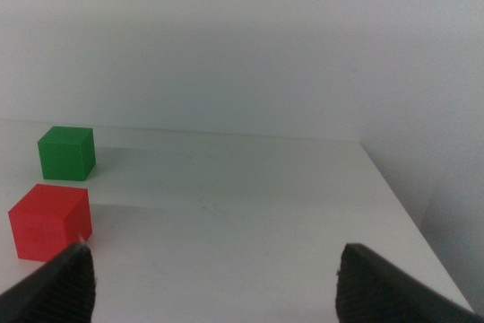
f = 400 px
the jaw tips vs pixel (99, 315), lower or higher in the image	Higher.
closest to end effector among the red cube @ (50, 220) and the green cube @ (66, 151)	The red cube.
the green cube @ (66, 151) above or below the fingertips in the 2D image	Above.
